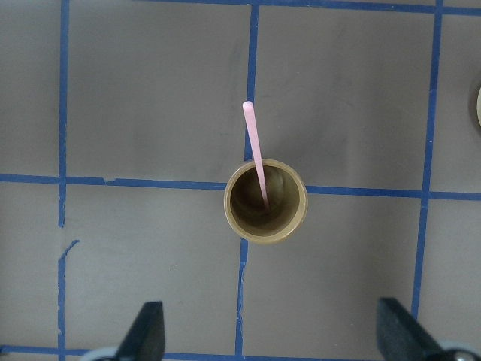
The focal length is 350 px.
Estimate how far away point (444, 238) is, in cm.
46.8
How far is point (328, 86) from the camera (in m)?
0.452
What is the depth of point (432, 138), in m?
0.457
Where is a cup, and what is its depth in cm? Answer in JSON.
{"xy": [263, 226], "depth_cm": 39.2}
